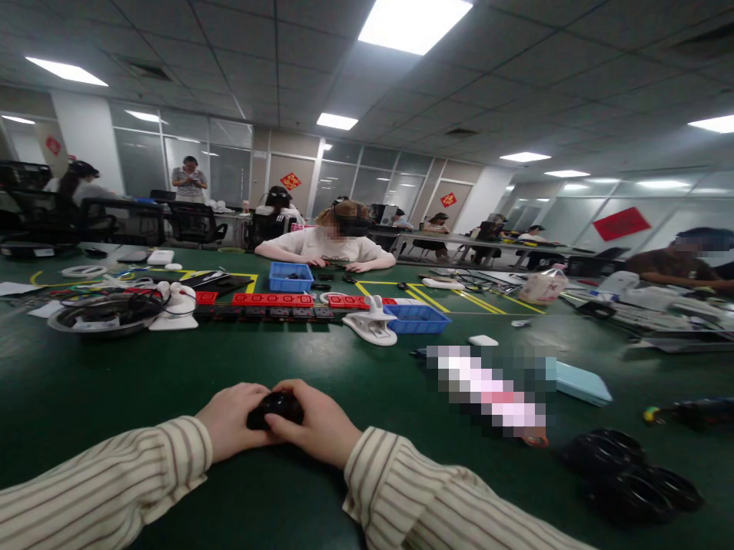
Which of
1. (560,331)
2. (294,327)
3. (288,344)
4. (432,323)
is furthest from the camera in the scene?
(560,331)

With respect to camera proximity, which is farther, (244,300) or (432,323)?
(432,323)

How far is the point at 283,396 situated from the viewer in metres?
0.27

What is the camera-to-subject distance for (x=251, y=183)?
4803 mm

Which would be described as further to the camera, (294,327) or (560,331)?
(560,331)

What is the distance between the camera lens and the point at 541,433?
0.39m

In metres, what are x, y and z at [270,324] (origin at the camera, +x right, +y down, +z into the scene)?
(-0.213, 0.146, 0.500)

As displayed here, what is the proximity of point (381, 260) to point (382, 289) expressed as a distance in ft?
1.10

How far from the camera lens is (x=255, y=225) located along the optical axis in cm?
235.7

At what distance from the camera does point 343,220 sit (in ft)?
3.33

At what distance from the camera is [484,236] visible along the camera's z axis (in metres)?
4.45

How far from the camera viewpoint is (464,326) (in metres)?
0.70

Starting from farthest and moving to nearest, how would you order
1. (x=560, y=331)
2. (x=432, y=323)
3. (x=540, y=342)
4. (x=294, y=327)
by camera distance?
(x=560, y=331)
(x=540, y=342)
(x=432, y=323)
(x=294, y=327)

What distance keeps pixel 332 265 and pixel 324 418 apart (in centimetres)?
85.4

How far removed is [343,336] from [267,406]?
0.28m

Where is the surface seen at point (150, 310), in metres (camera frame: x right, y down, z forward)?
(-0.389, 0.086, 0.362)

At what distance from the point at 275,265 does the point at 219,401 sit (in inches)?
24.75

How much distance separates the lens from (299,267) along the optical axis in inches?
33.12

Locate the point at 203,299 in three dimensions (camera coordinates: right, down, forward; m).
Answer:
(-0.374, 0.074, 0.488)

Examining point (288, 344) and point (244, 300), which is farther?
point (244, 300)

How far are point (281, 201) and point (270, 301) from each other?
2047mm

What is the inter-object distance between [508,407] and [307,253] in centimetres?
98.1

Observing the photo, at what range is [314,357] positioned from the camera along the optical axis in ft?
1.42
